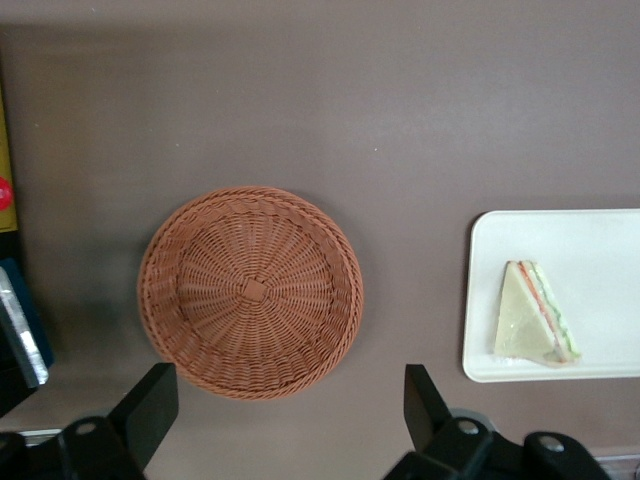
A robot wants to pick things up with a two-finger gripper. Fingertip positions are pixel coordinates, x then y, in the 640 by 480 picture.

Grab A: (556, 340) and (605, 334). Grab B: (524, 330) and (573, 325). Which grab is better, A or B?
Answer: B

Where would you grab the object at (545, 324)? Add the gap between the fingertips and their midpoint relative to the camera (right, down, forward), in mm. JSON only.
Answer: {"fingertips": [[509, 305], [563, 289]], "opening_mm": 82, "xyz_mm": [306, 75, 551]}

